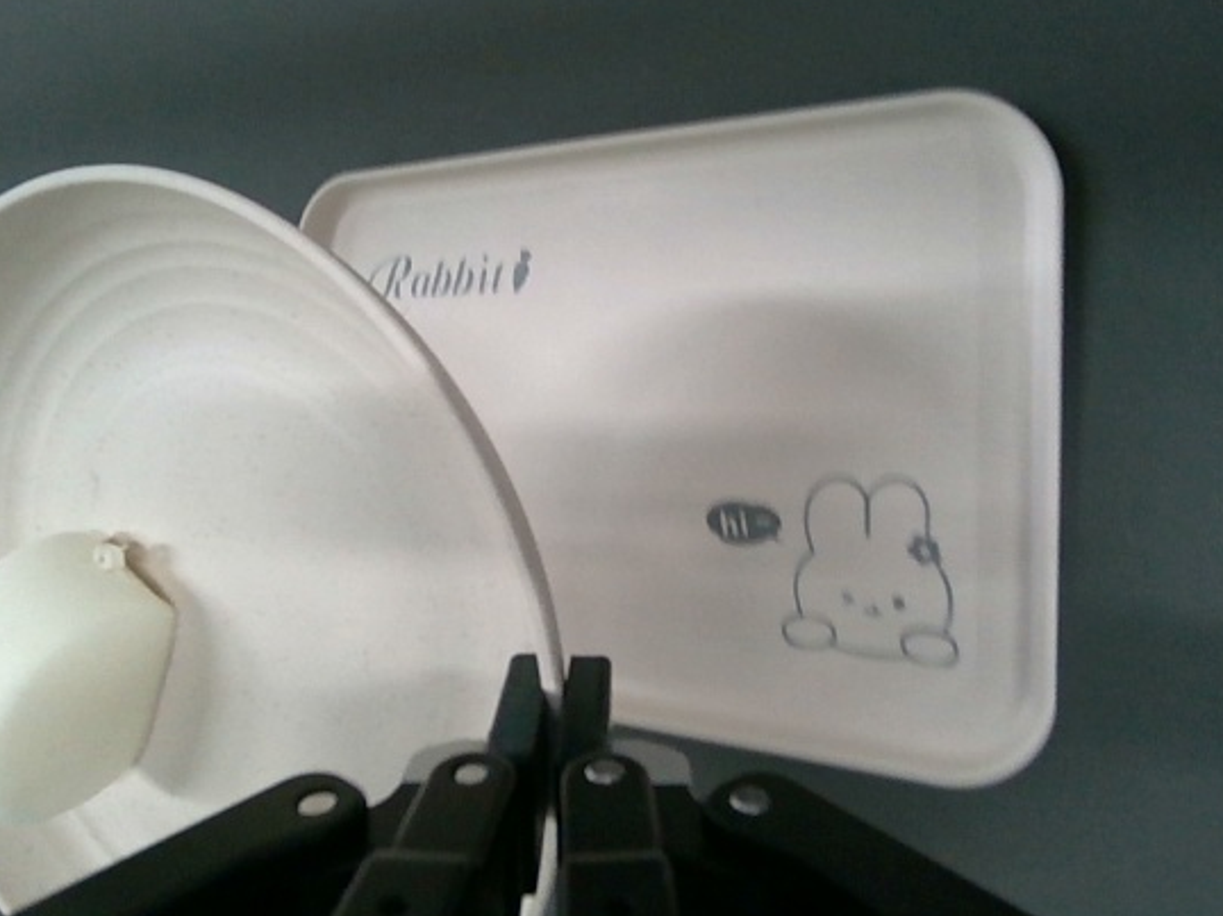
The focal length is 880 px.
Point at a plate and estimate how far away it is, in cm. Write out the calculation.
Pixel: (753, 351)
Endpoints: (671, 130), (757, 749)
Size in pixels = √((757 - 671)² + (749 - 130)²) = 625 px
True size ≈ 22.2 cm
Depth = focal length · true size / size in pixels = 880 · 22.2 / 625 = 31.3 cm
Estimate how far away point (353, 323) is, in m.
0.16
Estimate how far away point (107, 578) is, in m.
0.19
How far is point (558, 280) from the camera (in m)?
0.33
